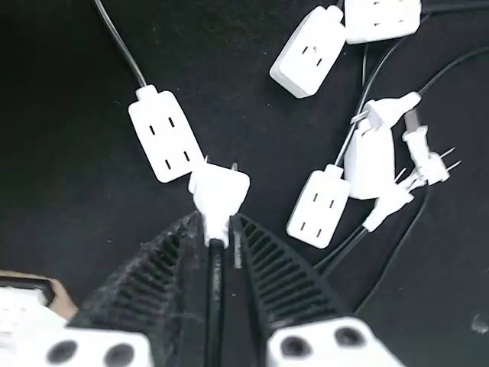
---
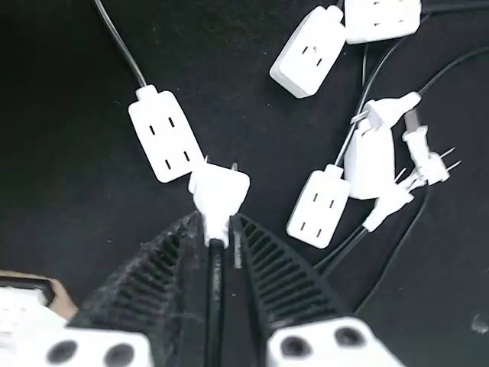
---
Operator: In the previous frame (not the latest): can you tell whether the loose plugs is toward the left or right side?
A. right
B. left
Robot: A
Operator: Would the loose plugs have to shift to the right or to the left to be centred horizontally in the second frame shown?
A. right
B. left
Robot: B
